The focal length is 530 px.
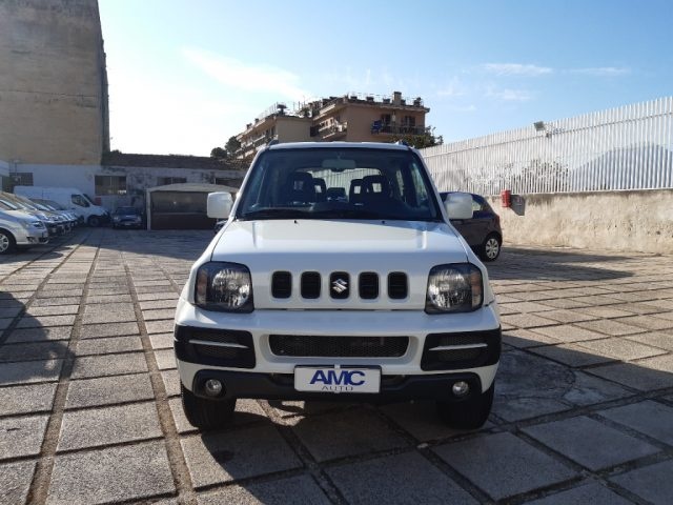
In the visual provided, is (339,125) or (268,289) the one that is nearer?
(268,289)

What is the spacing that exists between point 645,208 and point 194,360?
13256mm

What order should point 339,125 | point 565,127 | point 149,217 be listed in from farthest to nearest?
point 339,125 → point 149,217 → point 565,127

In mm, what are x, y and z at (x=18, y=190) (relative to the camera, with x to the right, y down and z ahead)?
(-16536, -3198, 27312)

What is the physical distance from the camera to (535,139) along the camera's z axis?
16000 mm

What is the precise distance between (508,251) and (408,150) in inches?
435

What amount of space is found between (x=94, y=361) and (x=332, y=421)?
7.34ft

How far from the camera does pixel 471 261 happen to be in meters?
2.72

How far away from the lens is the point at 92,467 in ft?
8.49

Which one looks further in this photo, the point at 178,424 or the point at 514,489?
the point at 178,424

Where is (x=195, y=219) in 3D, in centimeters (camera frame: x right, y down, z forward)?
(-750, -176, 2786)

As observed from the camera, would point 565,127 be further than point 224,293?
Yes

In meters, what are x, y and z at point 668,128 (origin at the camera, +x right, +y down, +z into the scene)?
(7.78, -2.90, 12.33)

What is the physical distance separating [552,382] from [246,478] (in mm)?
2420

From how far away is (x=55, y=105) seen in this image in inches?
1540

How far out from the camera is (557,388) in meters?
3.72

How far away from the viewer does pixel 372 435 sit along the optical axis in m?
2.97

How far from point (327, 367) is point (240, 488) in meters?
0.68

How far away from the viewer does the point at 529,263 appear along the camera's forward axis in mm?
11328

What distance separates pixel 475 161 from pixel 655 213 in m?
6.62

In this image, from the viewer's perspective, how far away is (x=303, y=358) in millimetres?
2525

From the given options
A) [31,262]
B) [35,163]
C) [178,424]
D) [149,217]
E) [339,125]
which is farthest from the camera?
[339,125]

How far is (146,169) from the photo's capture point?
37.4m
